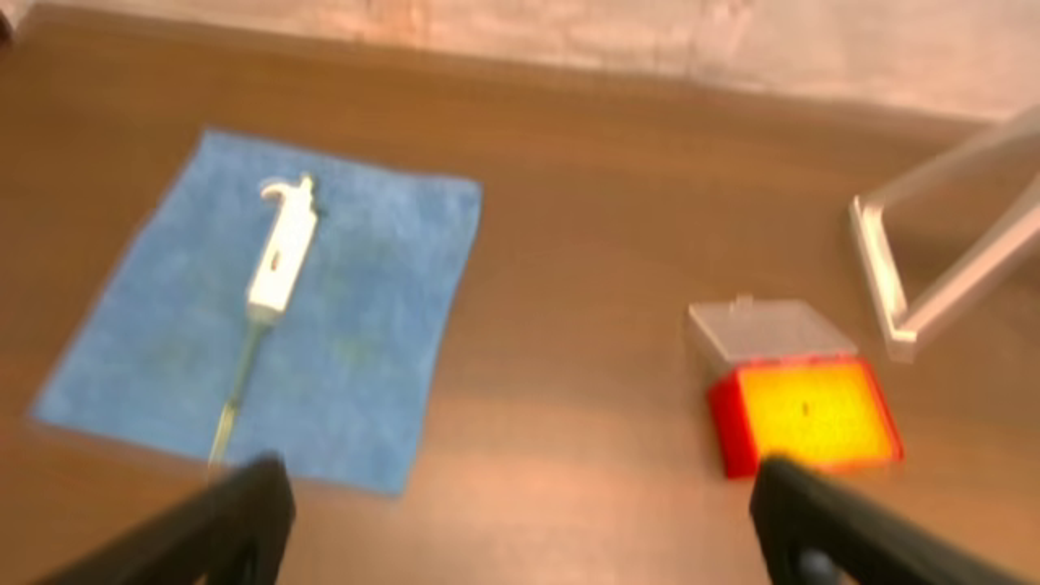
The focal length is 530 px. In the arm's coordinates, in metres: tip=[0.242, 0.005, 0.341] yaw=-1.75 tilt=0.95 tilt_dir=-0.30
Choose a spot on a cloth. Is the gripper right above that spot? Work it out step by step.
Cloth: at (138, 387)
Spot straight below the gripper: (456, 542)
Gap right in the picture ≈ -0.267 m
Gap up in the picture ≈ 0.099 m
Picture right, in the arm's axes = (cos(yaw), sin(yaw)) = (cos(-1.75), sin(-1.75)) = (-0.178, -0.984)
Picture up, in the arm's axes = (-sin(yaw), cos(yaw)) = (0.984, -0.178)
Move = gap right × picture right + gap up × picture up = -0.267 × (-0.178, -0.984) + 0.099 × (0.984, -0.178) = (0.145, 0.245) m
Goal = tip + move = (0.242, 0.005) + (0.145, 0.245) = (0.387, 0.250) m
Distance to move = √(0.145² + 0.245²) = 0.285 m
Lined up (within 0.02 m)? 0.285 ≥ 0.02, so no
